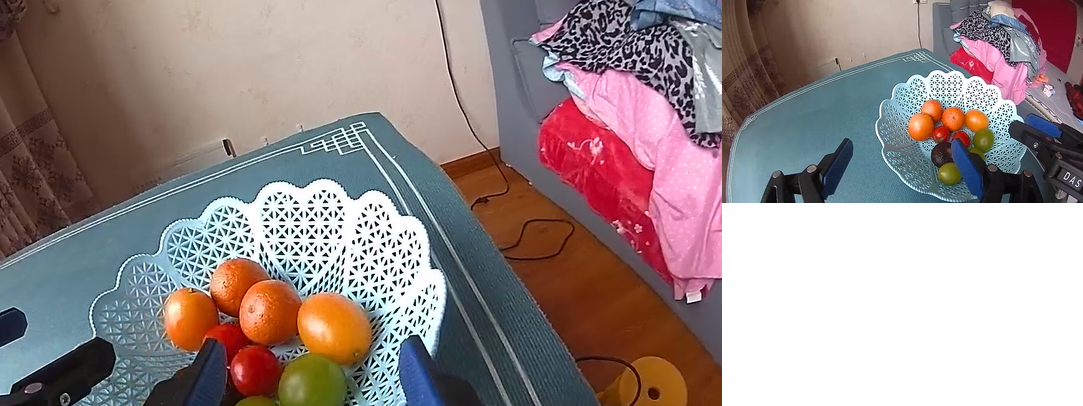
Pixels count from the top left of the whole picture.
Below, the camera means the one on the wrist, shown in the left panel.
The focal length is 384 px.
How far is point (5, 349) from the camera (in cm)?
31.1
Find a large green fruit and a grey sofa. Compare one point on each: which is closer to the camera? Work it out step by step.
Large green fruit: at (311, 388), depth ~ 16.8 cm
Grey sofa: at (515, 22), depth ~ 113.0 cm
Comparison: 16.8 < 113.0
Closer: large green fruit
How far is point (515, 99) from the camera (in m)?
1.288
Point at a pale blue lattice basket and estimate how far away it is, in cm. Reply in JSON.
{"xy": [316, 222], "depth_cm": 26.1}
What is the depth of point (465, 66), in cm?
134.9
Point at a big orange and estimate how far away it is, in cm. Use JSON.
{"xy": [189, 319], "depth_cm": 22.2}
